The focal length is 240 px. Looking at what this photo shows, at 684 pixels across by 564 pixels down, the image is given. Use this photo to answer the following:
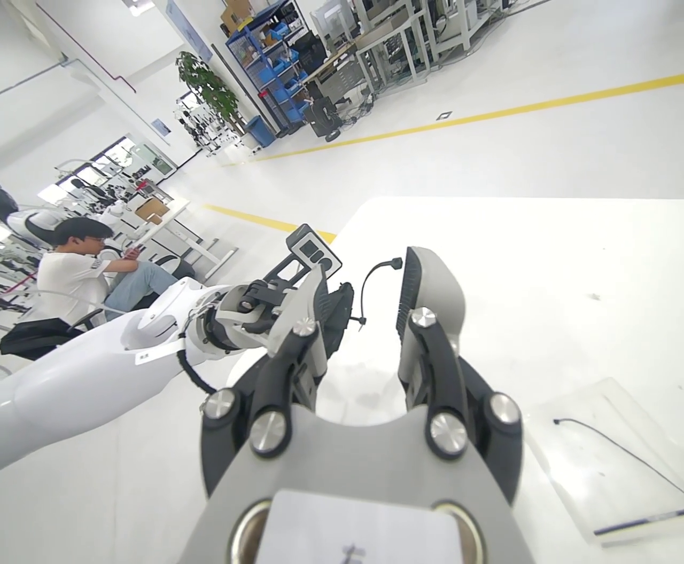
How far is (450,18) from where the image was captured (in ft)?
9.847

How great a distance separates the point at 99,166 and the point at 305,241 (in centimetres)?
725.6

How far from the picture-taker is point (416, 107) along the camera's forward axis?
2867 mm

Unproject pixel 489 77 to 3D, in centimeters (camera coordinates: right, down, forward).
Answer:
(131.3, -193.0, 245.8)

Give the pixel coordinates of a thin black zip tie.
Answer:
(363, 291)

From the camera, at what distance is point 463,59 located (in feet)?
10.156

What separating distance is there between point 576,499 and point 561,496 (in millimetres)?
11

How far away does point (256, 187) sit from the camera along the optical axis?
3.841m

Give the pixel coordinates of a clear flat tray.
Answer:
(605, 469)

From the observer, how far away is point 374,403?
342 millimetres

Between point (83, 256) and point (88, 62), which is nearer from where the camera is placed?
point (83, 256)

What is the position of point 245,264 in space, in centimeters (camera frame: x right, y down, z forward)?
(-118.2, 0.1, 239.5)

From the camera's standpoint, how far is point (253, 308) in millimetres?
190

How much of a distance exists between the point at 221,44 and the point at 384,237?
5.582 metres

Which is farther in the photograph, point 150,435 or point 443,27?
point 443,27

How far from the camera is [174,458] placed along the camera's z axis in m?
1.395

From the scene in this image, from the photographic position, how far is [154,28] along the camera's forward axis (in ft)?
15.627

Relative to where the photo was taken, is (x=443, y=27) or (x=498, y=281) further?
(x=443, y=27)

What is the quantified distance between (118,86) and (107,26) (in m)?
0.992
